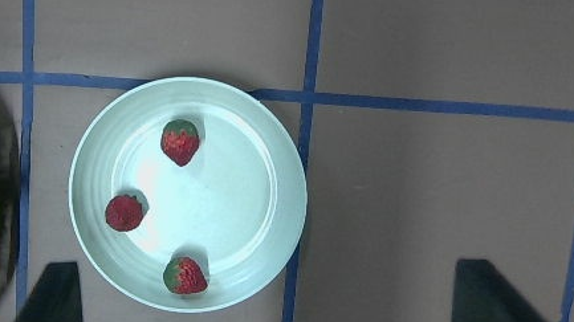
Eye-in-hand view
- Are my fingertips within 290 mm of the plate at [227, 210]?
- Nope.
